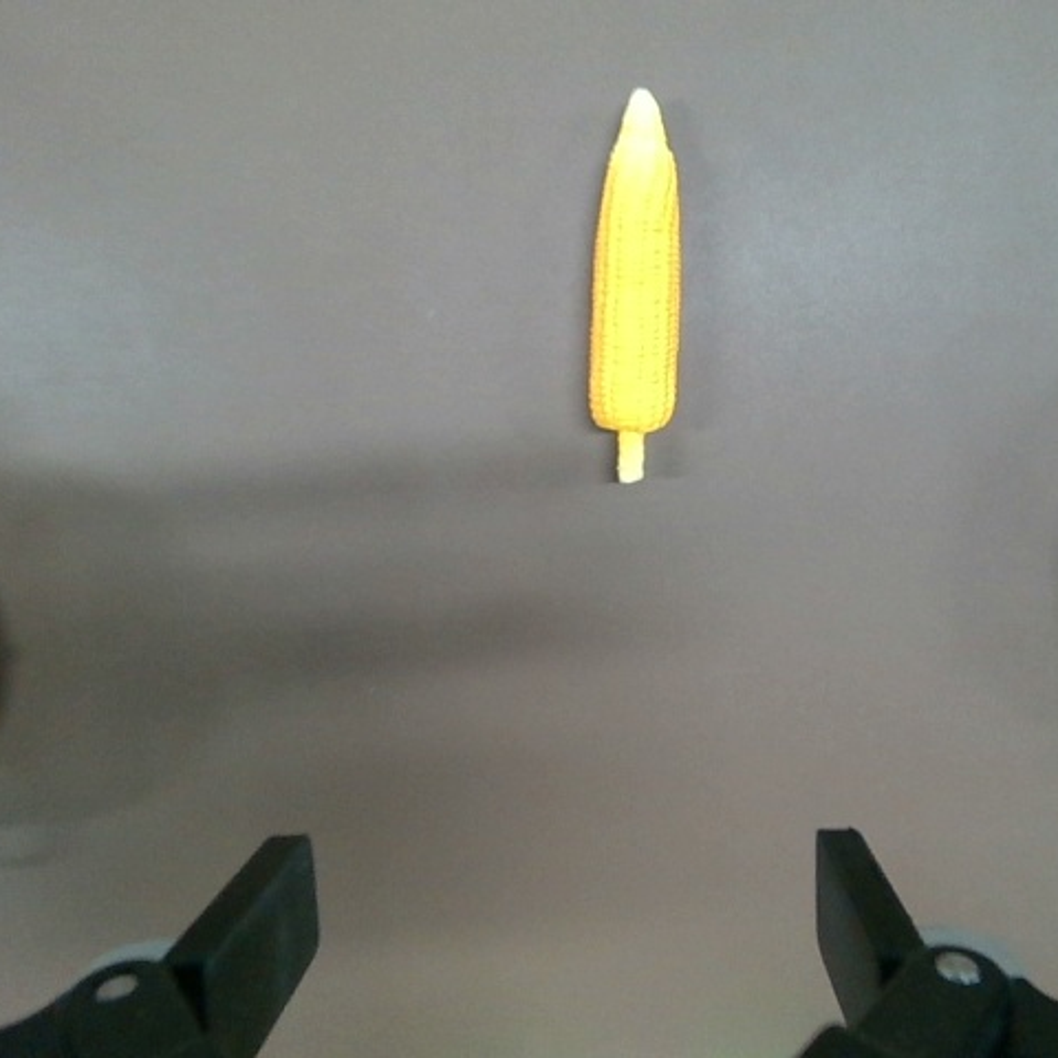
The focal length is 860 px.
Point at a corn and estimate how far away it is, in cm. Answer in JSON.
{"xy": [635, 241], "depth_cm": 45.1}
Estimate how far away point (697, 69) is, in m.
0.46
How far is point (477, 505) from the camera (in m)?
0.52
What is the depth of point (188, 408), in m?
0.51
